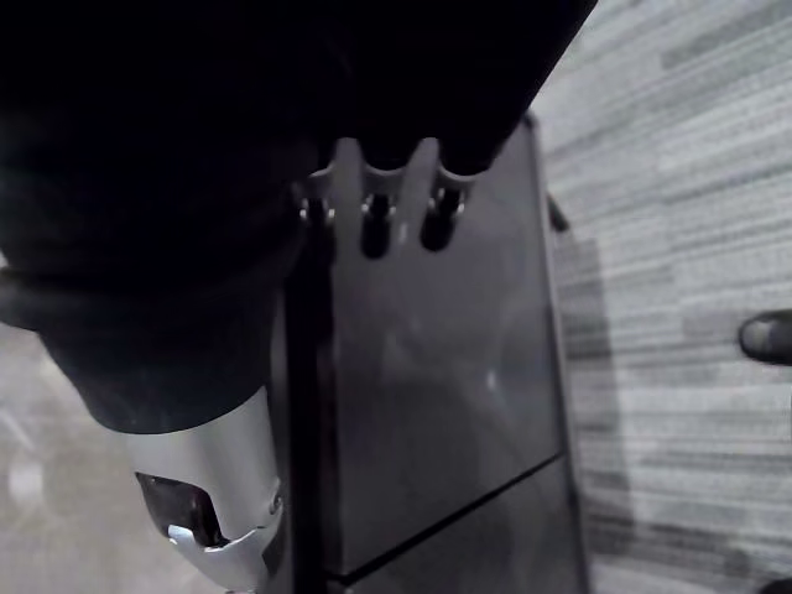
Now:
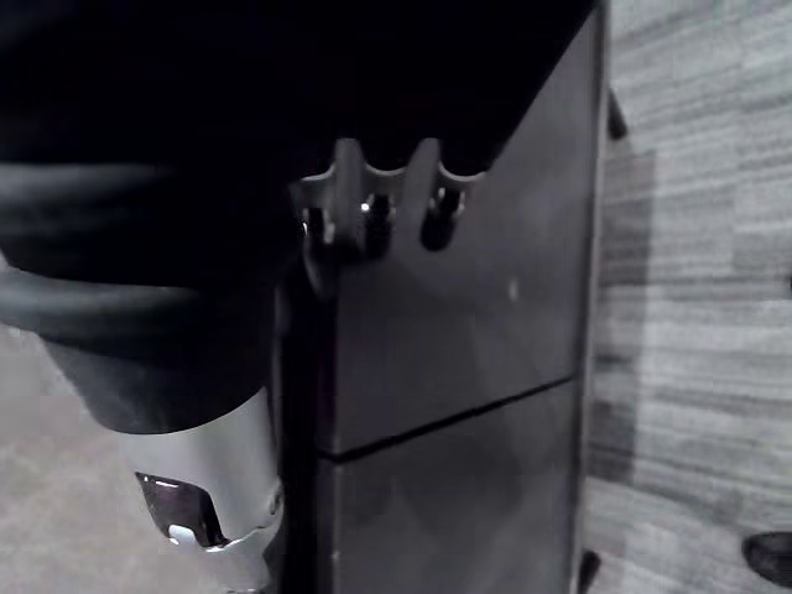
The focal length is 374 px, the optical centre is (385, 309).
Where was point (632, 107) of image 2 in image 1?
[570, 205]
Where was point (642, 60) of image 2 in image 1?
[574, 168]
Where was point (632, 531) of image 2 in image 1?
out of view
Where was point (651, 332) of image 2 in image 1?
[626, 398]
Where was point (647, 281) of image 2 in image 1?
[611, 352]
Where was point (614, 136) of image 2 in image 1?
[558, 230]
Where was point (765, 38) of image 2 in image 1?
[672, 145]
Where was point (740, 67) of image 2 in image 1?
[656, 169]
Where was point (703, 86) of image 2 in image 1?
[627, 186]
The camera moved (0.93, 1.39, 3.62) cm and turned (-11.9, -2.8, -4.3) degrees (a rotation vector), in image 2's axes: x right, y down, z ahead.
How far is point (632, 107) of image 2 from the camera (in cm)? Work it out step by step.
Match in image 1: (570, 205)
Lens distortion: small
With the camera's turn undone = (570, 205) rotated by (11.9, 2.8, 4.3) degrees = (621, 128)
Disparity in y = 128 - 107 = 21 px
Pixels from centre = 128 - 309 = -181 px
Depth = (focal length * move down - pixels from centre * move ahead) / disparity = (374 * 1.39 - (-181) * 3.62) / 21 = (519.86 - (-655.22)) / 21 = 1175.08 / 21 = 56.0 cm
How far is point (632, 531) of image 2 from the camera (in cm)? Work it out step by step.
Match in image 1: out of view, so can't triangulate
Depth by eye ~ 55.6 cm
